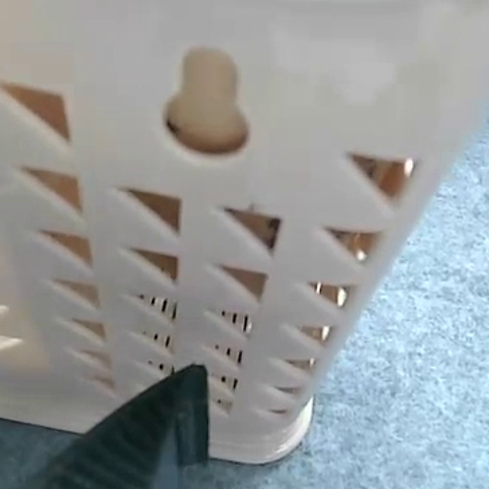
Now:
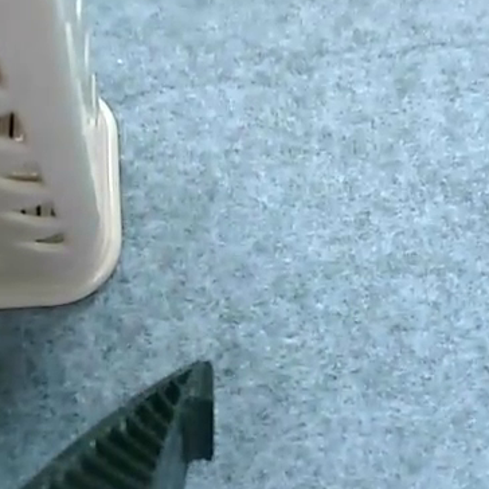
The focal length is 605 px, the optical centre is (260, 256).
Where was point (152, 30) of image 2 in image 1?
hidden
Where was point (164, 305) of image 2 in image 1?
[340, 486]
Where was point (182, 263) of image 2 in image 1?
[360, 450]
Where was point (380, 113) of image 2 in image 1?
out of view
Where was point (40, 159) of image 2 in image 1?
[325, 355]
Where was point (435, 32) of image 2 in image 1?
out of view
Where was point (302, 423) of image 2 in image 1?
out of view
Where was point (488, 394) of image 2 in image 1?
out of view
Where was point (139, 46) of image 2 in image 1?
hidden
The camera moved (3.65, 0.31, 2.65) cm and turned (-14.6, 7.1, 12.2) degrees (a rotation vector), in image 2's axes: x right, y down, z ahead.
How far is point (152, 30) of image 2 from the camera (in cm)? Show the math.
In image 1: hidden, so can't triangulate
Depth ≈ 20.6 cm
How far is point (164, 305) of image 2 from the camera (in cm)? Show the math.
In image 1: (340, 486)
Lens distortion: small
Corrected for the turn = (340, 486) rotated by (14.6, -7.1, -12.2) degrees = (290, 309)
Parallax in x = 290 - 164 = 126 px
Pixels from centre = 290 - 260 = 30 px
Depth = (focal length · move right - pixels from centre · move ahead) / parallax = (605 · 3.65 - 30 · 2.65) / 126 = (2208.25 - 79.5) / 126 = 2128.75 / 126 = 16.9 cm
